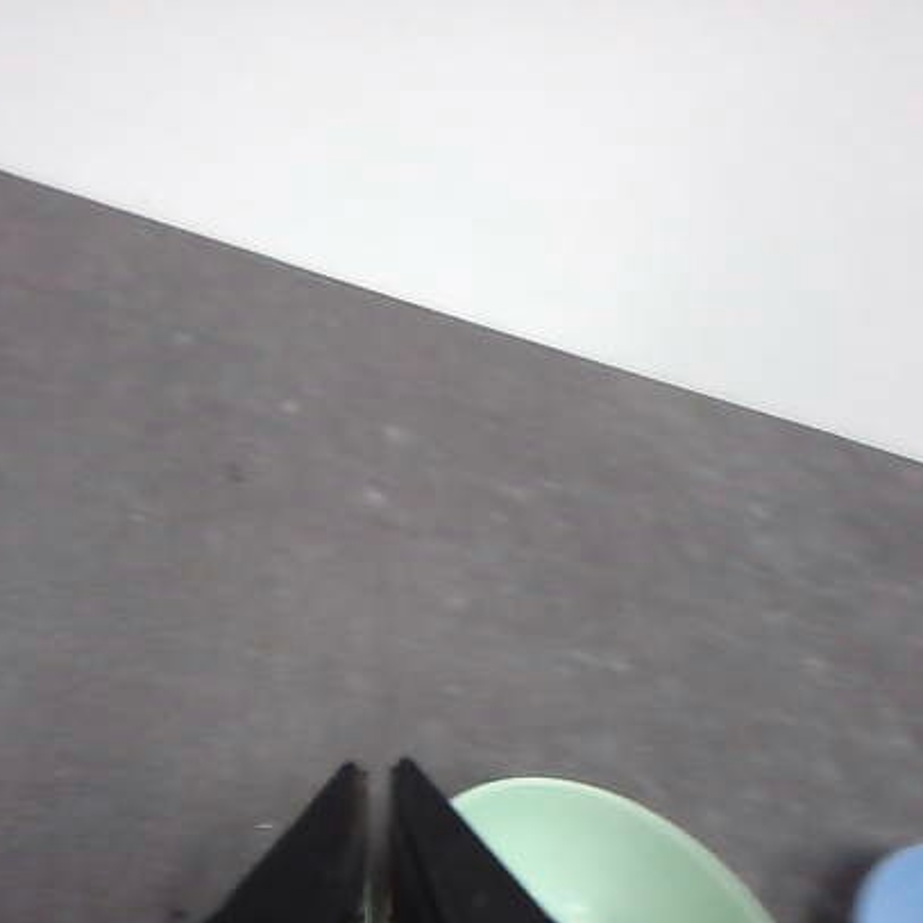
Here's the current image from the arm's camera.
tool tip to the green bowl at pixel (636, 919), distance please
Report lengths in mm. around 264 millimetres
